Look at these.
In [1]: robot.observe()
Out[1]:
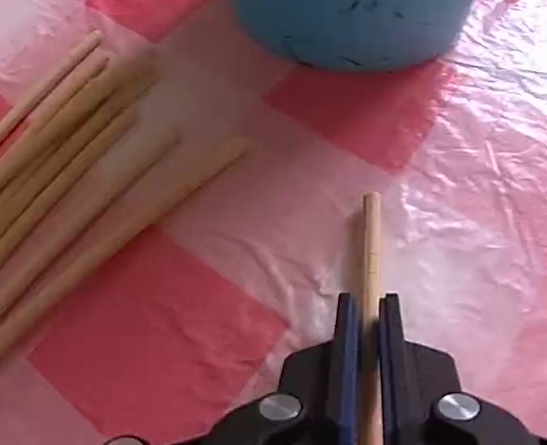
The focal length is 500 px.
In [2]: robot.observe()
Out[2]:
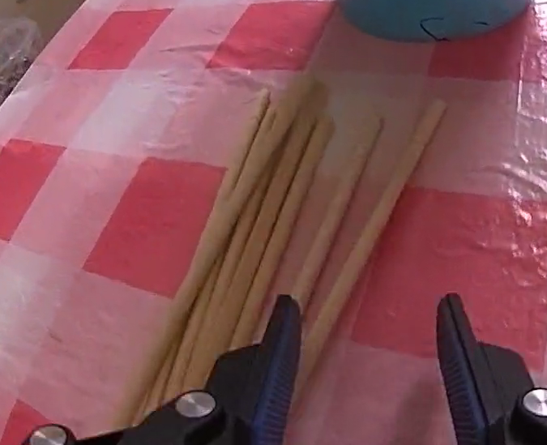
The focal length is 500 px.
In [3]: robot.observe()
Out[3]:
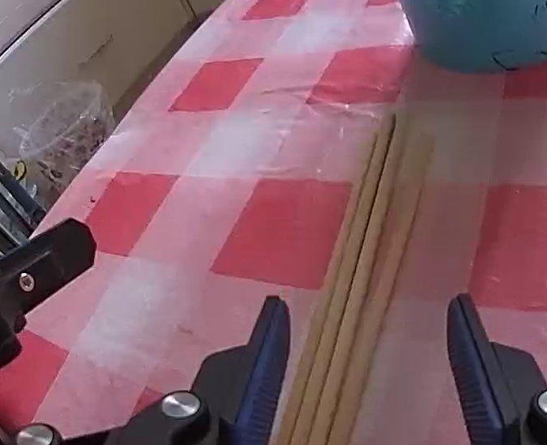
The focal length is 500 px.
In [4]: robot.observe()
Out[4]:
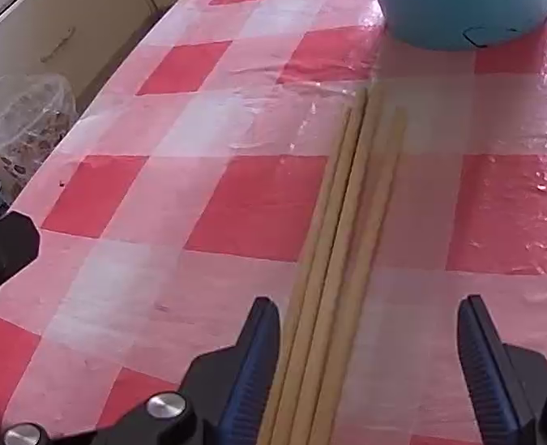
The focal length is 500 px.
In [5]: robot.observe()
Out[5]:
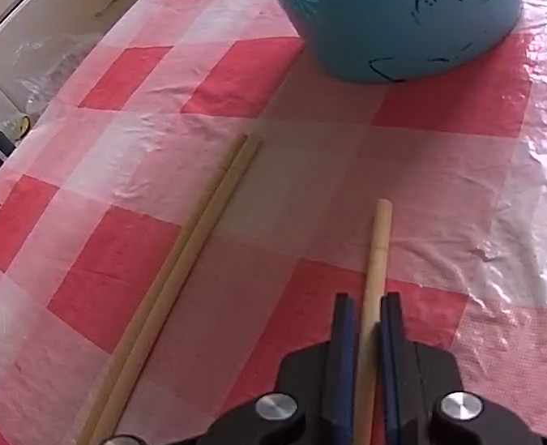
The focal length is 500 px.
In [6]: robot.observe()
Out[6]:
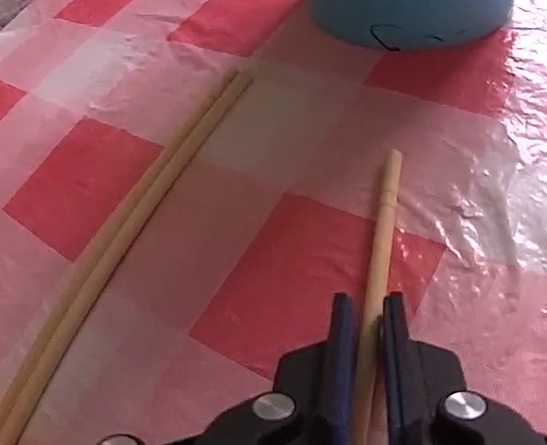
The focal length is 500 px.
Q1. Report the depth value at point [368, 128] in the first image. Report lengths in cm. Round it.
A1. Its depth is about 16 centimeters.

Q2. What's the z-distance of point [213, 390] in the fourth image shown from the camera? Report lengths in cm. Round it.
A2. It's roughly 9 centimeters from the lens.

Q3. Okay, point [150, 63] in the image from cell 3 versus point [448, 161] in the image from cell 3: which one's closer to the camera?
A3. Point [448, 161] in the image from cell 3, it seems.

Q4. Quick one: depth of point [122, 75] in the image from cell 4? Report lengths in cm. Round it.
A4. Point [122, 75] in the image from cell 4 sits about 35 centimeters away.

